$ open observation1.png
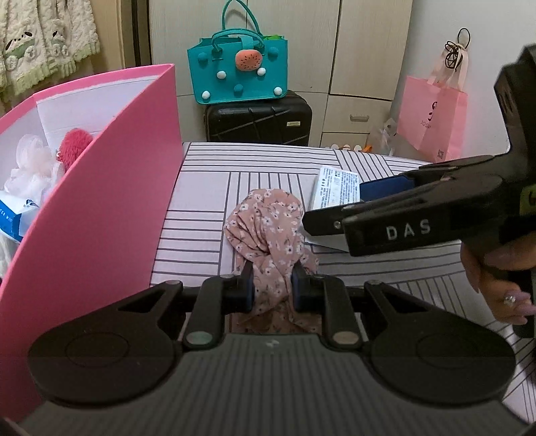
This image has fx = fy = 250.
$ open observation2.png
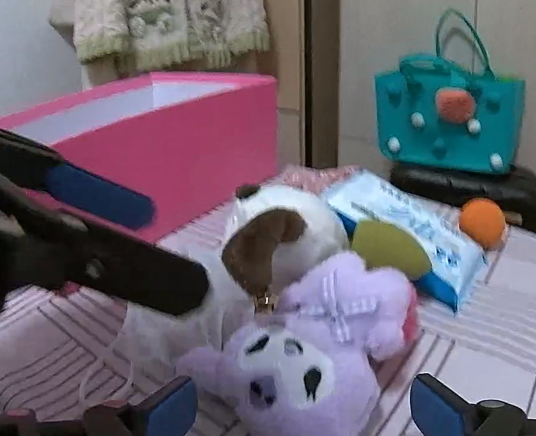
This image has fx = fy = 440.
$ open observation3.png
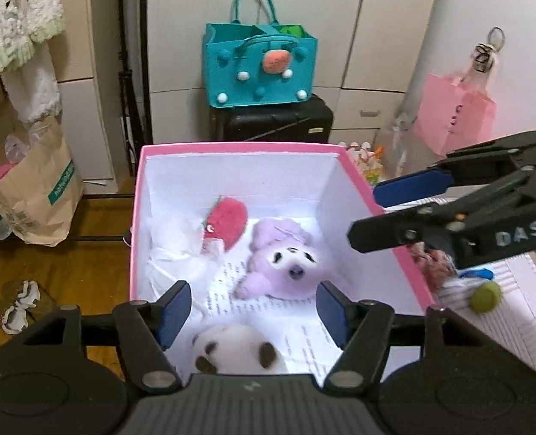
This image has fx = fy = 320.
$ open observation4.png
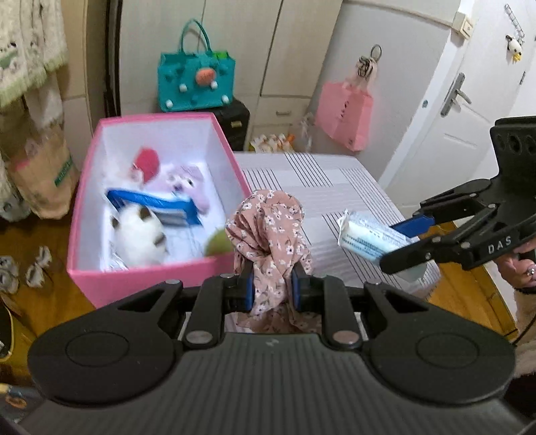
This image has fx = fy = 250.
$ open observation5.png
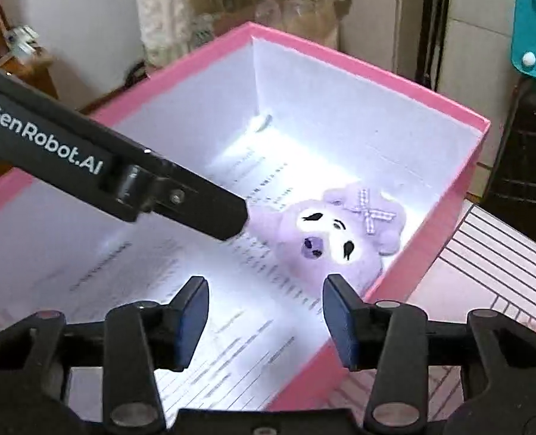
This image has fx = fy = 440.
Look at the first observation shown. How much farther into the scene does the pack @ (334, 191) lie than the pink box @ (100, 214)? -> Just about 12.0 cm.
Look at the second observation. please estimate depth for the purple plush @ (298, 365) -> 17.6 cm or so.
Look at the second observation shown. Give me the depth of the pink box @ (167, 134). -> 34.9 cm or so.
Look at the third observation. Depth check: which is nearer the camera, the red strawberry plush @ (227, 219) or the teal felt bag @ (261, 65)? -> The red strawberry plush, I think.
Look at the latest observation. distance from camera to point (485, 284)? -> 29.6 cm, roughly.
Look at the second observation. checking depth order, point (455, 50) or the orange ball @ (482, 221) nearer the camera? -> I'd say the orange ball @ (482, 221).
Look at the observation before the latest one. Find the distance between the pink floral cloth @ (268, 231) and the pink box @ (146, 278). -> That's roughly 13.4 cm.
